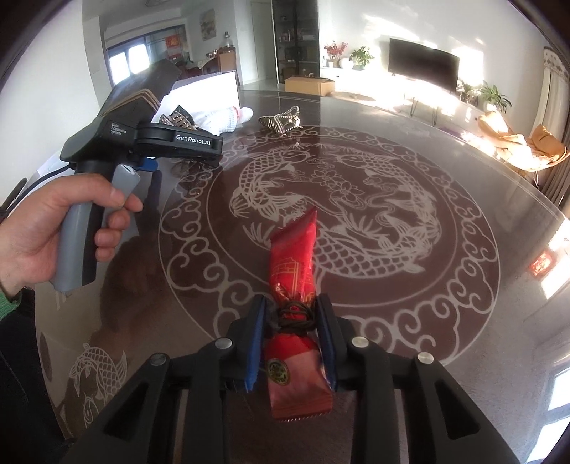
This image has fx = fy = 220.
| pixel x=341, y=279 depth | 5.5in |
| 3D distance between pixel x=458, y=222 and pixel x=185, y=402 | 10.4in |
| deeper of pixel x=359, y=157 and pixel x=185, y=402 | pixel x=359, y=157 |
| true distance pixel x=362, y=140 to pixel x=341, y=279 | 9.2in |
| pixel x=458, y=222 depth (from camera) | 6.6in |
| pixel x=159, y=287–pixel x=219, y=213 distance | 3.3in |
| distance from camera to pixel x=219, y=213 | 7.5in |
